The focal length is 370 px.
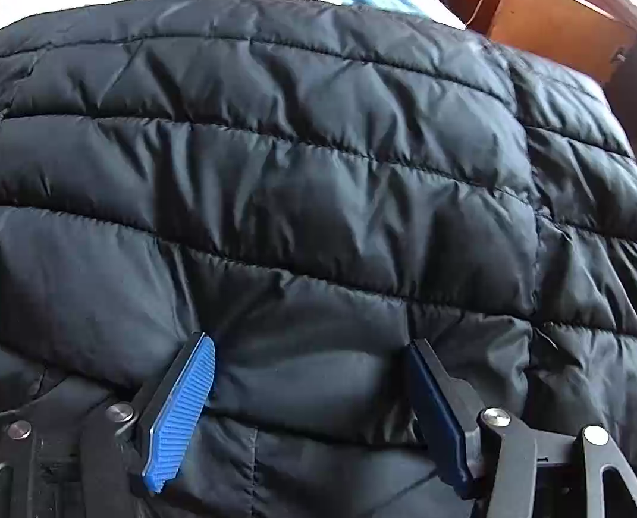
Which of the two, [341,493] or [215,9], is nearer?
[341,493]

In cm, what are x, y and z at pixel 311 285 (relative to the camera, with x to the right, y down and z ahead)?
(-0.2, 0.7, 10.4)

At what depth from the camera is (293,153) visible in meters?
0.115

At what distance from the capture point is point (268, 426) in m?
0.096

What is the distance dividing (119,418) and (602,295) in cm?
15.8

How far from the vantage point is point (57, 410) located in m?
0.088

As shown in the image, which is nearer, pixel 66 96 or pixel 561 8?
pixel 66 96

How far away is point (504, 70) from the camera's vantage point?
5.64 inches

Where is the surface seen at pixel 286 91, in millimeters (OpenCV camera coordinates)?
(-11, -60, 122)

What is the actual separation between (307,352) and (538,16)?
35.11 inches

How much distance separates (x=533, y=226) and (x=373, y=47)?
0.097 metres

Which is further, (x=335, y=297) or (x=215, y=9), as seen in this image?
(x=215, y=9)

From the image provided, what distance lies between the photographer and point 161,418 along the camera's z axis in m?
0.071

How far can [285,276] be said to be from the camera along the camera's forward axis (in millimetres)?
104

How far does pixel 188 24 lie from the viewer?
0.133 meters

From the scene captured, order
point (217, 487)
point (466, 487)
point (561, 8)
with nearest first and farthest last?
point (466, 487) < point (217, 487) < point (561, 8)

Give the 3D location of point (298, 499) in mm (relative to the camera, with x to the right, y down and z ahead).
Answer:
(-5, 70, 89)

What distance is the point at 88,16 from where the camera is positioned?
141 millimetres

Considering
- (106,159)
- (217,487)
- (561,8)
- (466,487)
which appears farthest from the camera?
(561,8)

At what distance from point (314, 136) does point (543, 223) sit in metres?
0.090

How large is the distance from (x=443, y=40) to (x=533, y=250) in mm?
107

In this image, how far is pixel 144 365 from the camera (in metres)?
0.093
